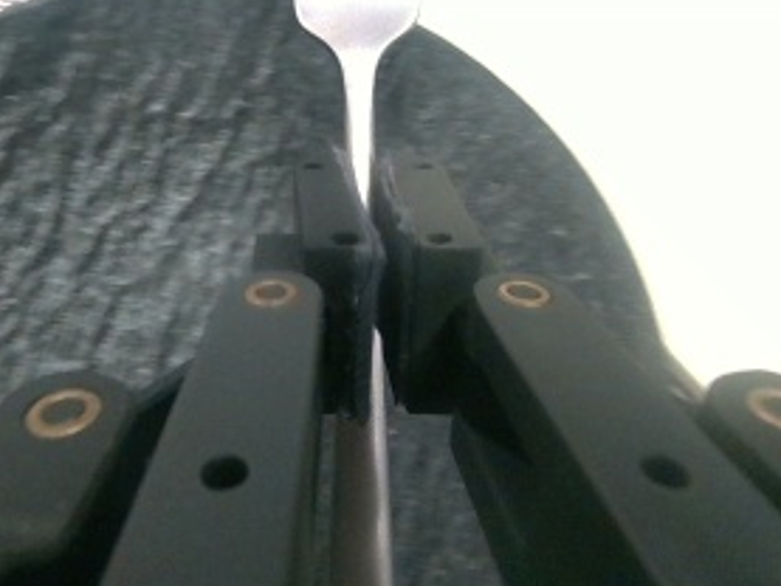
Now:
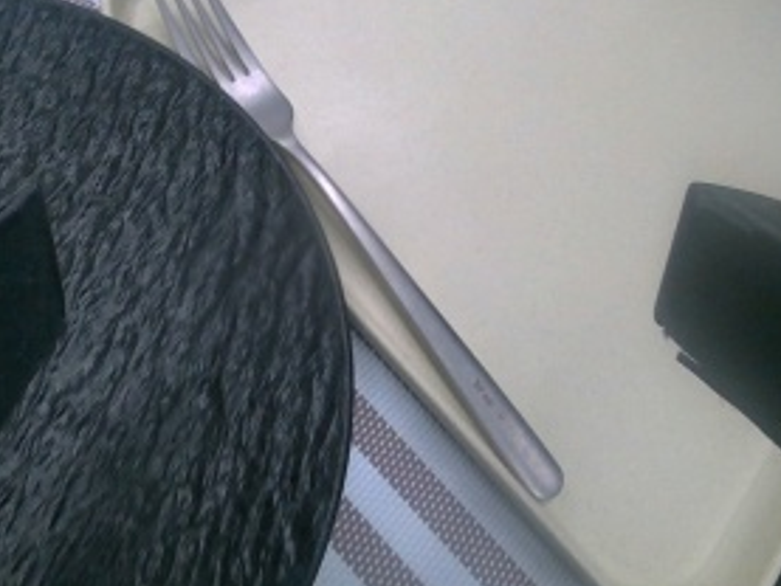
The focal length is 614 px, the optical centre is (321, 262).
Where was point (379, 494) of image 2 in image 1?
hidden
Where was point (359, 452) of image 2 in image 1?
hidden
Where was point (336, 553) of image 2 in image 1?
hidden
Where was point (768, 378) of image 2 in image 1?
on the gripper
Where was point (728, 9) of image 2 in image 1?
out of view
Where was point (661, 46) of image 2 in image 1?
out of view
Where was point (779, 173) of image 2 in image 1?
out of view
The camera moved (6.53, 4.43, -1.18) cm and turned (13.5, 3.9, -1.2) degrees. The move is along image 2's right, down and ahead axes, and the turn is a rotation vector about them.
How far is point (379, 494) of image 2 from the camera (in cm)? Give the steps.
Same point in image 1: hidden, so can't triangulate
Depth by eye ~ 16.6 cm
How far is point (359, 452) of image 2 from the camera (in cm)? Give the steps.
Same point in image 1: hidden, so can't triangulate
Depth by eye ~ 16.9 cm
